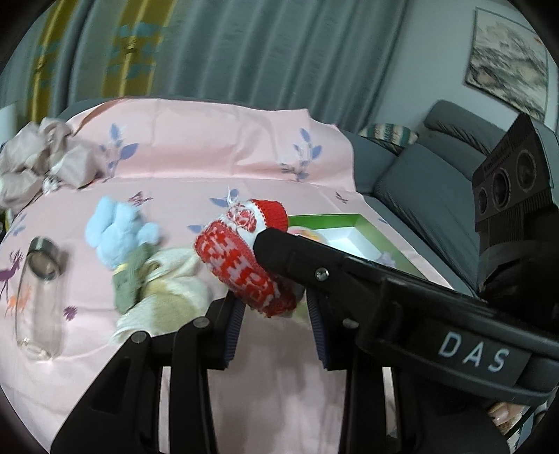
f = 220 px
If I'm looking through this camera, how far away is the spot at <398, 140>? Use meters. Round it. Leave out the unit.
0.94
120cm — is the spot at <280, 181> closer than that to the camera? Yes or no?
Yes
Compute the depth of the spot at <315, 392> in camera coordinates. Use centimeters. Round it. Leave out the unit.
20
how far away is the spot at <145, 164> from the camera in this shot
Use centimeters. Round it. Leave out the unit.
48
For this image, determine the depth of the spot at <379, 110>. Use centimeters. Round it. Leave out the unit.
126
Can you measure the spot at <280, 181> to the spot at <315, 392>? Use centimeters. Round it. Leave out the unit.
56
